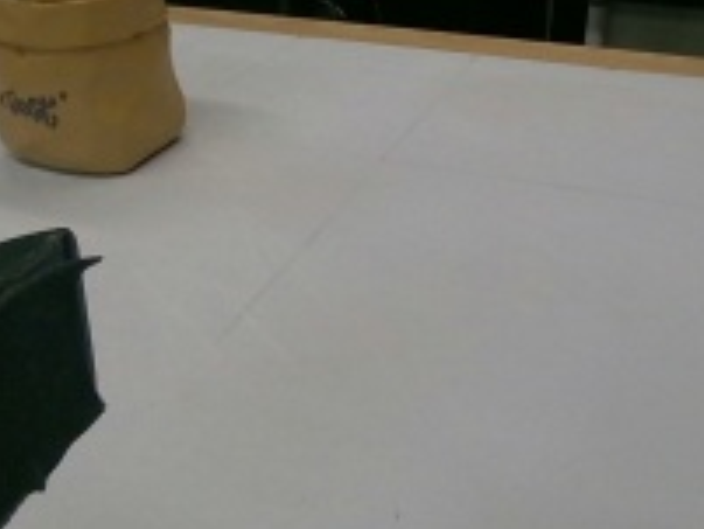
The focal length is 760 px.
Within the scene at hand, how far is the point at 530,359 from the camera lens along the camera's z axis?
22.7 cm

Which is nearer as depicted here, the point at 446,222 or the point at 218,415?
the point at 218,415

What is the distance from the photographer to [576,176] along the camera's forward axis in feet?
1.048

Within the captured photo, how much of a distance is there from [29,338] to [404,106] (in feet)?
1.081

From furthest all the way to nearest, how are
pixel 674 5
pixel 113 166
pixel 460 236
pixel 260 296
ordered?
1. pixel 674 5
2. pixel 113 166
3. pixel 460 236
4. pixel 260 296

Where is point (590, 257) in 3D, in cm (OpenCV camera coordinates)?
(8.6, -0.3, 26.9)

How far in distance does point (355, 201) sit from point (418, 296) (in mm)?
70

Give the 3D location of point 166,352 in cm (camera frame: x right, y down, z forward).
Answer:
(-5.6, 2.7, 23.8)

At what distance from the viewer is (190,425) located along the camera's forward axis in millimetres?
212

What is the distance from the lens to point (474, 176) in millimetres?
324

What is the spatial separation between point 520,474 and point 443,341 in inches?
2.15

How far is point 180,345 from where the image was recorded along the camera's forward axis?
241mm

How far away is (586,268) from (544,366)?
0.183 feet

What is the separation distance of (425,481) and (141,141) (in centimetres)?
21.3

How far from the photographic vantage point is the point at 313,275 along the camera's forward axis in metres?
0.268

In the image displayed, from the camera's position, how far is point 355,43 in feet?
1.584

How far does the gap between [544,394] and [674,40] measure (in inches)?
65.04

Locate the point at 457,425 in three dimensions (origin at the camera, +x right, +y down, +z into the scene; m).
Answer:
(0.029, 0.043, 0.206)

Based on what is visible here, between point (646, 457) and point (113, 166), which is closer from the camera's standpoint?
point (646, 457)

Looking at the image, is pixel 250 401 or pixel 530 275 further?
pixel 530 275

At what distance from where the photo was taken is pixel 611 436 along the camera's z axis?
7.83 inches

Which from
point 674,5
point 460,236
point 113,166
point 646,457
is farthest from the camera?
point 674,5

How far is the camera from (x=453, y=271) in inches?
10.44
